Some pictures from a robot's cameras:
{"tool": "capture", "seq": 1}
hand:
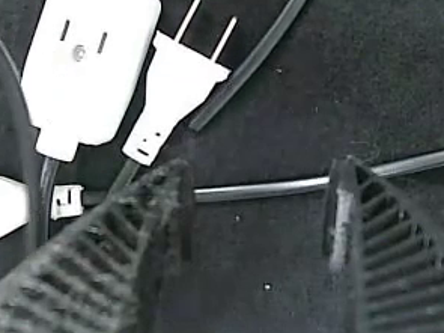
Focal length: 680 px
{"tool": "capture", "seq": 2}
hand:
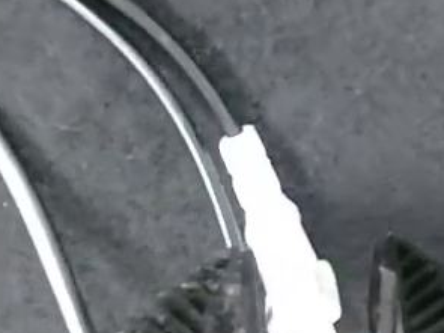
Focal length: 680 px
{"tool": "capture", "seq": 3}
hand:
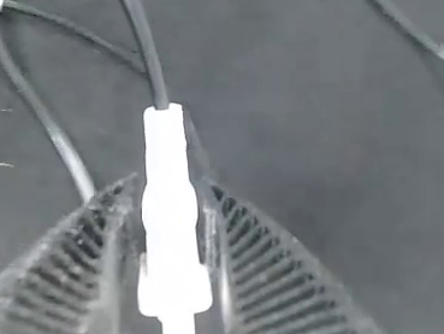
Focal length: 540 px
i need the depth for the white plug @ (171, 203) 4.8 inches.
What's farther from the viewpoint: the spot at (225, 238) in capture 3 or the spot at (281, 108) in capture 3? The spot at (281, 108) in capture 3.
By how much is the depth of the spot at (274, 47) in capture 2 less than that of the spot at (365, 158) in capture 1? 3.1 inches.
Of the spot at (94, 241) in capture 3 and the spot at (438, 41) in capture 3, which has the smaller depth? The spot at (94, 241) in capture 3.
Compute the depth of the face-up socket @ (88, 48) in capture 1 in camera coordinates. 7.7 inches.
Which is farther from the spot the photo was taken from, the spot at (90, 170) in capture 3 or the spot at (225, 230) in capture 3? The spot at (90, 170) in capture 3.
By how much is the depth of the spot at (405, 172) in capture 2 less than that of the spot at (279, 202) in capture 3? 5.5 inches.
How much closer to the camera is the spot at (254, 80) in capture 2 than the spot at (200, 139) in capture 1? 3.2 inches.
